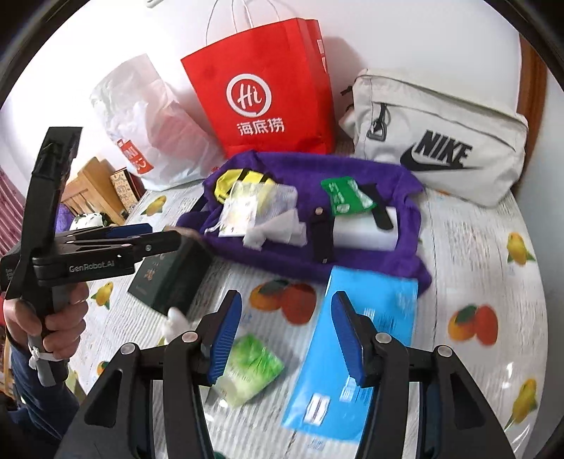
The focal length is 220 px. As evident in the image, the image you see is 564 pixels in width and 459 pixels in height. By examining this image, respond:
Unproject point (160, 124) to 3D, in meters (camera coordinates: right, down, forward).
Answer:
(-0.247, -0.226, 0.327)

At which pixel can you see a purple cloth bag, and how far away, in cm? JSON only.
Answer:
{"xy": [282, 261], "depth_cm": 24.7}

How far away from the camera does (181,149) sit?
0.383m

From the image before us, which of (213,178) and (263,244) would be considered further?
(213,178)

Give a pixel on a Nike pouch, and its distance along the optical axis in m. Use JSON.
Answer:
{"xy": [441, 141], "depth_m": 0.235}

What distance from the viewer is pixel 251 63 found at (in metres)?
0.251

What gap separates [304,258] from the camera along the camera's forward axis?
0.278 meters

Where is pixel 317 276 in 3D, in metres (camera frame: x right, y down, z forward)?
(0.034, 0.040, 0.240)

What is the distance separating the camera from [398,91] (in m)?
0.240

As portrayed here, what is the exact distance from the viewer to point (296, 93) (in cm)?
28.1

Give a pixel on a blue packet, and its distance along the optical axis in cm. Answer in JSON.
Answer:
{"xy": [388, 311], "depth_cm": 16.3}

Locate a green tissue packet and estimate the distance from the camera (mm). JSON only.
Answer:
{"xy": [252, 365], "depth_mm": 194}

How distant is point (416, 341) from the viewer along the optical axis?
186 mm

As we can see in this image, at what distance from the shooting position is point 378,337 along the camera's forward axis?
0.075m

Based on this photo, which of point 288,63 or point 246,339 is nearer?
point 246,339

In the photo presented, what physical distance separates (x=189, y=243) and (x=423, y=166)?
360 mm

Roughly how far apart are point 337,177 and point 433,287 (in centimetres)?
23.2

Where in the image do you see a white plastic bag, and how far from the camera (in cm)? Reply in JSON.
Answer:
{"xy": [141, 117], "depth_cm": 29.2}

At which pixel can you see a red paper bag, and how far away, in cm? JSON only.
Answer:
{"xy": [268, 88], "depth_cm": 28.4}

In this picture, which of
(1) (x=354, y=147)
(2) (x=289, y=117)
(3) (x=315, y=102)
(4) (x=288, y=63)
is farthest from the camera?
(1) (x=354, y=147)

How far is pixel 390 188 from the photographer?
0.980ft

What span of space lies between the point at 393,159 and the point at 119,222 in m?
1.149
